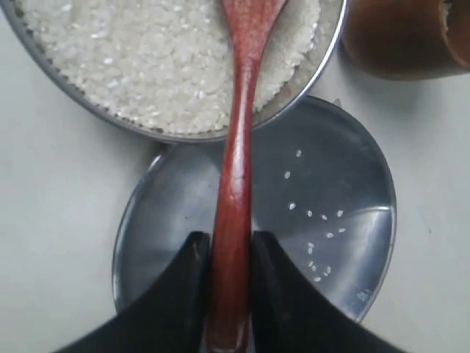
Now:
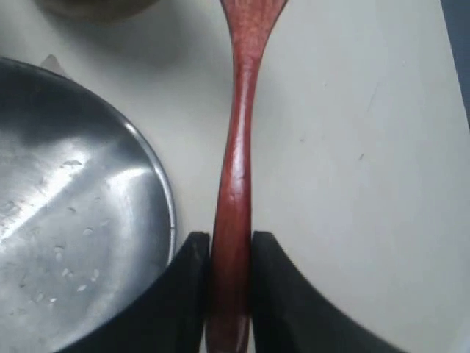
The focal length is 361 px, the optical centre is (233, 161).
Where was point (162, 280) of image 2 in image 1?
on the gripper
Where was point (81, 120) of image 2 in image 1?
[352, 149]
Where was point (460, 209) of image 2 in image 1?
out of view
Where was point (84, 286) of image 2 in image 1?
[319, 278]
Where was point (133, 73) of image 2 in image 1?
[381, 117]
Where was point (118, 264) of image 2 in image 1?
[344, 266]
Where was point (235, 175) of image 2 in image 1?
moved
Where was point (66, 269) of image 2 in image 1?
[312, 261]
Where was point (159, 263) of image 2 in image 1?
[374, 272]
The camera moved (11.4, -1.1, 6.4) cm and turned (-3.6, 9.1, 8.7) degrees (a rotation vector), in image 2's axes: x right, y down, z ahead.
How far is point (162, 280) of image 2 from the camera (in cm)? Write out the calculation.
Match in image 1: it moves with the camera, so can't triangulate
Depth by eye ≈ 8.5 cm
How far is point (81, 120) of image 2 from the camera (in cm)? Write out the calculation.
Match in image 1: (352, 149)
Lens distortion: small
Without the rotation = (352, 149) rotated by (3.6, -9.1, -8.7) degrees = (287, 114)
Shift in x = 287 − 81 = 206 px
Pixels from centre = 287 − 233 = 54 px
Depth = (focal length × move right − pixels from centre × move ahead) ÷ shift = (361 × 11.4 − 54 × 6.4) ÷ 206 = (4115.4 − 345.6) ÷ 206 = 3769.8 ÷ 206 = 18.3 cm
